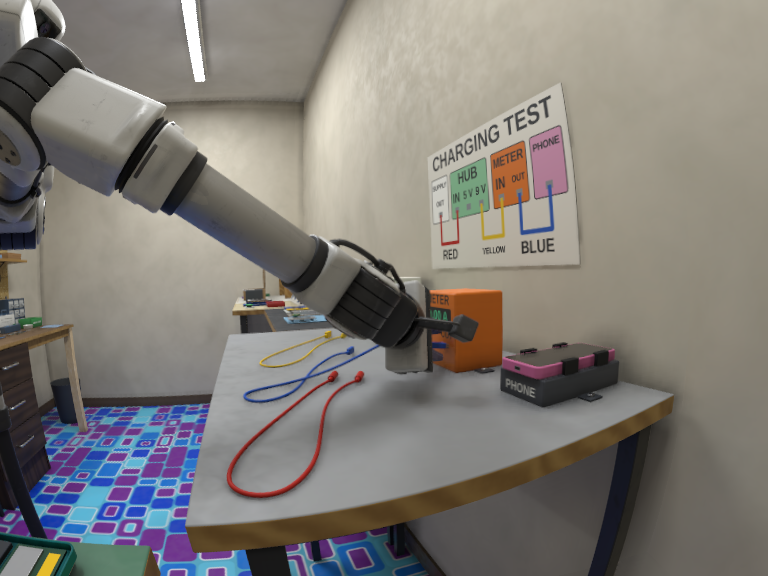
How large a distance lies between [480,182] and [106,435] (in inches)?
105.59

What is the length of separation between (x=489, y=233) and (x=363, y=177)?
89.7 cm

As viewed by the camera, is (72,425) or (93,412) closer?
(72,425)

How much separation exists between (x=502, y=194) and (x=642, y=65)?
14.62 inches

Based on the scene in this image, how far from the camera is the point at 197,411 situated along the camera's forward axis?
8.680 ft

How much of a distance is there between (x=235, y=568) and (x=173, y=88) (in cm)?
308.7

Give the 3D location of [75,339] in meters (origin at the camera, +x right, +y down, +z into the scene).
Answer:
(-2.496, 0.417, 2.446)

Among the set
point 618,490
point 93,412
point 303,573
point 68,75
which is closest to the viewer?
point 68,75

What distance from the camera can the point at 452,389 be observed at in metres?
0.494

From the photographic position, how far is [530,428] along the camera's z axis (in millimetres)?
346

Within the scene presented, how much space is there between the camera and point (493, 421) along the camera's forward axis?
14.73 inches

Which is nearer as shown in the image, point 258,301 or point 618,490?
point 618,490

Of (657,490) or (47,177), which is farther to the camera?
(47,177)

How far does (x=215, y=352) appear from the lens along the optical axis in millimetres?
2872

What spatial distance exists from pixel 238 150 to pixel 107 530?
2768mm

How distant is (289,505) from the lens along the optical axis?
0.233m

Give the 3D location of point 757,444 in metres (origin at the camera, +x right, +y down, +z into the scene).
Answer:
(0.413, 0.173, 0.263)

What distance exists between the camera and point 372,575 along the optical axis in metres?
1.061

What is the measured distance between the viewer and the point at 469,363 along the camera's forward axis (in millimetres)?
576

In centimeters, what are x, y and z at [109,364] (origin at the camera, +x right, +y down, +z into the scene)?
(-220.9, 61.6, 255.7)

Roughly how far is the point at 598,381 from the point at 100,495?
2.062 metres

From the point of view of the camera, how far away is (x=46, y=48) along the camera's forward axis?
0.173 meters

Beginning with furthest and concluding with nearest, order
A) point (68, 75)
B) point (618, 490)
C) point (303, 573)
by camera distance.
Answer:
point (303, 573) → point (618, 490) → point (68, 75)
